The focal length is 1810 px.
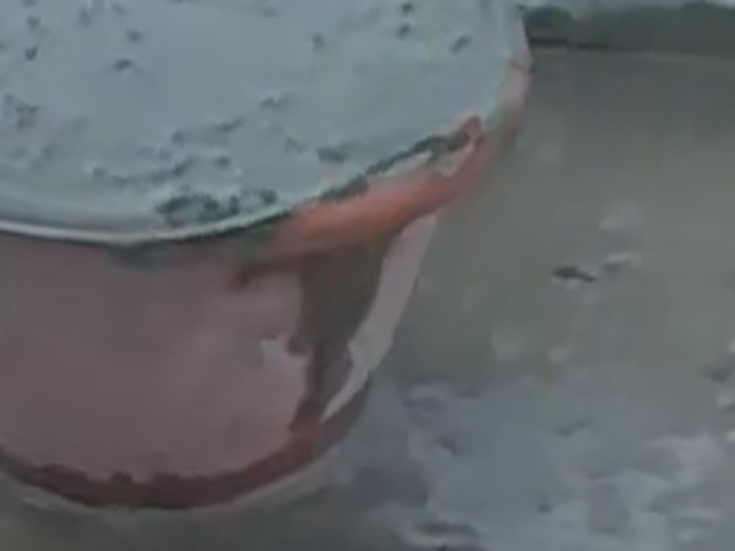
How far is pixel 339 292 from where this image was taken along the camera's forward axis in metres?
0.60

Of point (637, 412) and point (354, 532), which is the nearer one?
point (354, 532)

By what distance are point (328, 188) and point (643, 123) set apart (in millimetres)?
386

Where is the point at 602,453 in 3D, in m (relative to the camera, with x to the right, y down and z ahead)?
(0.090, 0.068, 0.690)

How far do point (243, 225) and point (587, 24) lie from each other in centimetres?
46.5

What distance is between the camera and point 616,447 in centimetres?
69.4

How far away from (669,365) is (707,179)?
0.495ft

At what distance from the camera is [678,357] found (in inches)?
29.39

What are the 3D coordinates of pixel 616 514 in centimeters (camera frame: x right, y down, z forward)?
(9.2, 8.8, 66.2)

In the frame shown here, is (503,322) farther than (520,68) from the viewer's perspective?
Yes

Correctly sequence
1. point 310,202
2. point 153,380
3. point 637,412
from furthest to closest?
point 637,412 > point 153,380 > point 310,202

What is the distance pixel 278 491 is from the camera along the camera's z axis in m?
0.66

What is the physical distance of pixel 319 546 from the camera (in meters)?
0.64

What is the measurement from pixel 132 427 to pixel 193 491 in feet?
0.14

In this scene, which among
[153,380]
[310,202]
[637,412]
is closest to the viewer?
[310,202]

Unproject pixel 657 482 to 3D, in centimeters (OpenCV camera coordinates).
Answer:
(11.0, 7.8, 67.8)

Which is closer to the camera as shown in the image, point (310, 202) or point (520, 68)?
point (310, 202)

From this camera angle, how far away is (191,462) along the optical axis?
64.0 centimetres

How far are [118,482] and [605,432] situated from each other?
0.19m

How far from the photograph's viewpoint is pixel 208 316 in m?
0.58

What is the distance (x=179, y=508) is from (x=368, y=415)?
0.09 meters

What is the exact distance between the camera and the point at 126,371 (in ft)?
1.96

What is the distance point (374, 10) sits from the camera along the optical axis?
651 mm
